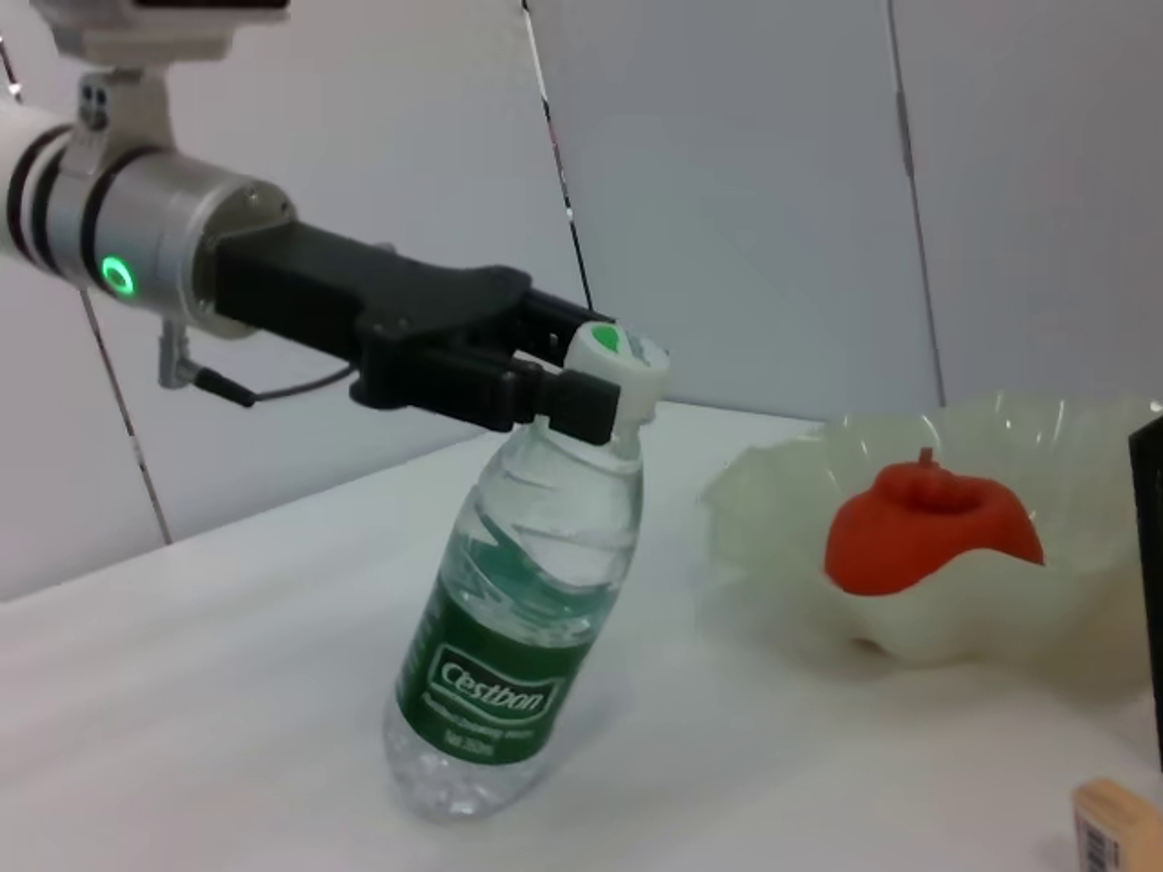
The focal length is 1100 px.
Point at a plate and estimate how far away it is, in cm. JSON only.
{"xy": [1018, 627], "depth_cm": 39.8}
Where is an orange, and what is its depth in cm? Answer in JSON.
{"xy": [927, 527], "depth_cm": 43.1}
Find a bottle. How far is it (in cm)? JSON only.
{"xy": [518, 620], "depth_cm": 34.8}
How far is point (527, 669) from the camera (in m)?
0.35
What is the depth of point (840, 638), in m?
0.46
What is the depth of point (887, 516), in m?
0.44
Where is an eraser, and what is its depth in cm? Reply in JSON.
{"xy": [1113, 827], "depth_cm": 27.7}
